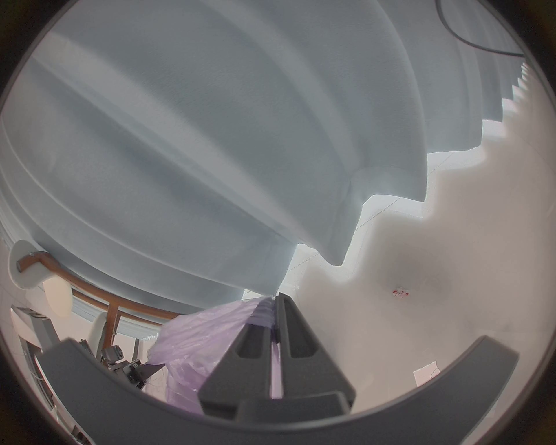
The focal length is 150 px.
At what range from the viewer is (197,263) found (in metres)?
0.239

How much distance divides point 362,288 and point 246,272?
0.249 m

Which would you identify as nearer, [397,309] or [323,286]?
[397,309]

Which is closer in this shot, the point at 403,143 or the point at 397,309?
the point at 403,143

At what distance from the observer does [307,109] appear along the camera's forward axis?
17.9cm

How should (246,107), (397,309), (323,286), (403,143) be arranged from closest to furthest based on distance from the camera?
(246,107)
(403,143)
(397,309)
(323,286)

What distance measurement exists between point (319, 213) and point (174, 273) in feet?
1.223

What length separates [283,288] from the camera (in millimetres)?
410

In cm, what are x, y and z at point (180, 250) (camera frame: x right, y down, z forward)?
(-15.9, 4.6, 22.0)

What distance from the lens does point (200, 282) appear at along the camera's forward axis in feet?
1.217

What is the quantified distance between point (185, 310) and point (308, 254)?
0.498m

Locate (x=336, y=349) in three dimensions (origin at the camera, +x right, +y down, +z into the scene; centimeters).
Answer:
(12.2, 26.2, 23.8)

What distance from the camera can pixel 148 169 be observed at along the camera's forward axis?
0.175m

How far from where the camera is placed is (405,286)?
0.700ft

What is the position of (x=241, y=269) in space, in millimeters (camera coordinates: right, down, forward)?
(-74, 97, 297)

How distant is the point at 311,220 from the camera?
20.4 cm

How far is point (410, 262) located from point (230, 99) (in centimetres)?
37.6

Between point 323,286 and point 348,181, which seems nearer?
point 348,181

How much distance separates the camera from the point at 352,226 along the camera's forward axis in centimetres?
29.7

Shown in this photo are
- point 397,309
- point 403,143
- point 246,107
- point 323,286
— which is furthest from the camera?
point 323,286

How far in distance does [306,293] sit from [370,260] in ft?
0.574

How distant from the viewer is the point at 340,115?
0.185 m

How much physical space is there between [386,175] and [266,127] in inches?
9.50
